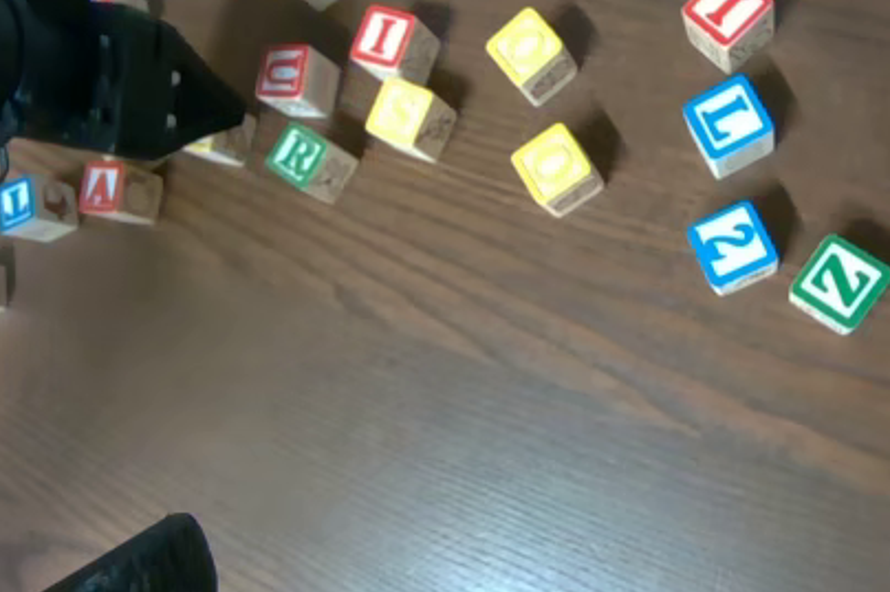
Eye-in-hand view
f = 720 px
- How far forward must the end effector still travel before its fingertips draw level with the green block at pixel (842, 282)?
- roughly 19.1 centimetres
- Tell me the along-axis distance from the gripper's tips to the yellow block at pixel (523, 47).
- roughly 28.9 centimetres
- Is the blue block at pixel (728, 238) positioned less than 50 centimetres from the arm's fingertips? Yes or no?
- yes
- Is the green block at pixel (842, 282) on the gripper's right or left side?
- right
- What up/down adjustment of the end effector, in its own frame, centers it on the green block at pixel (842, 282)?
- down by 4.6 centimetres
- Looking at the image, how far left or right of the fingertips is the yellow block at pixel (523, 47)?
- left by 1.4 centimetres
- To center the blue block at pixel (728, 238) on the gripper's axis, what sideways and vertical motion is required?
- right by 7.5 centimetres, then down by 3.5 centimetres
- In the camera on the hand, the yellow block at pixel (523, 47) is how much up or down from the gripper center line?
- up by 3.5 centimetres
